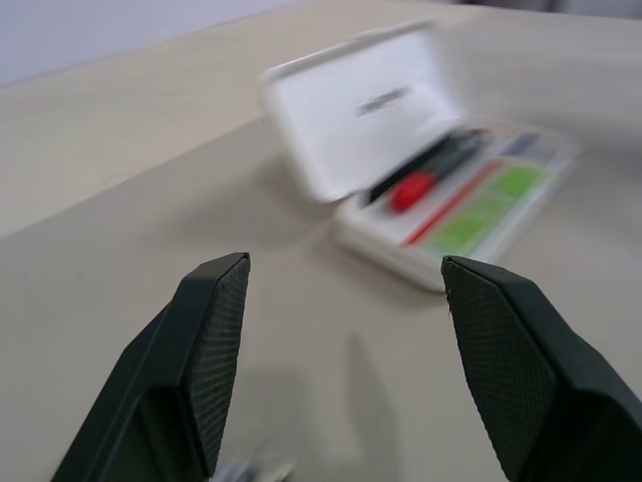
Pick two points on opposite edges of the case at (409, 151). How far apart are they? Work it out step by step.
Physical size ≈ 17.1 cm
Opposite edges: (300, 59), (513, 239)
Size in the image = √((513 - 300)² + (239 - 59)²) = 279 px
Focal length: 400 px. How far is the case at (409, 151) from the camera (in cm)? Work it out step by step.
Distance from the camera = focal length × physical size / size in the image = 400 × 17.1 / 279 = 24.5 cm
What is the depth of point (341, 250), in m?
0.242
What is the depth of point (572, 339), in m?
0.063
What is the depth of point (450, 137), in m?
0.308
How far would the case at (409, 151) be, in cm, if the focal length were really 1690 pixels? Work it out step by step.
Distance from the camera = focal length × physical size / size in the image = 1690 × 17.1 / 279 = 103.6 cm
